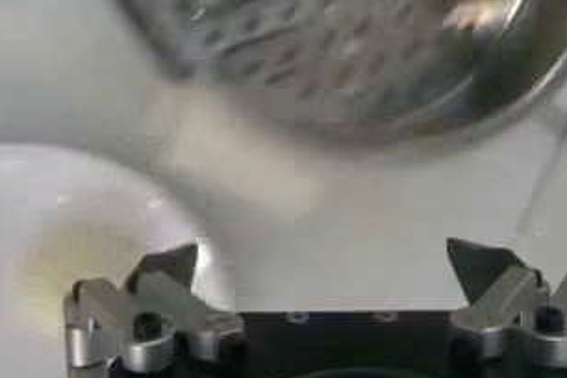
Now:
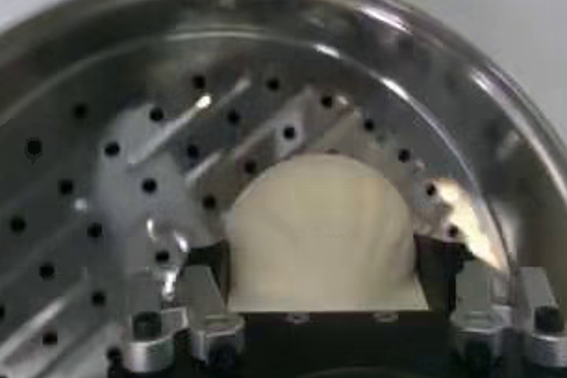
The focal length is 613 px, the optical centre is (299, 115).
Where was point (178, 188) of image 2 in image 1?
out of view
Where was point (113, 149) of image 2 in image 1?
out of view
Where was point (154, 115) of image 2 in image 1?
out of view
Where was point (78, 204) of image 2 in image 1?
out of view
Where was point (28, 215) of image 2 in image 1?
out of view
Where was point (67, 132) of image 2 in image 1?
out of view
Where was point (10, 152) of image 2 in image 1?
out of view
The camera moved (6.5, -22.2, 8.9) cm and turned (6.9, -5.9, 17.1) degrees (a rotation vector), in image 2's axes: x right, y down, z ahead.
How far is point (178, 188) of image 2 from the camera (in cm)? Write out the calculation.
Same point in image 1: out of view, so can't triangulate
Estimated depth ≈ 27.9 cm
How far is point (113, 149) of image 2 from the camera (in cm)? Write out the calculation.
Same point in image 1: out of view, so can't triangulate
Estimated depth ≈ 27.9 cm
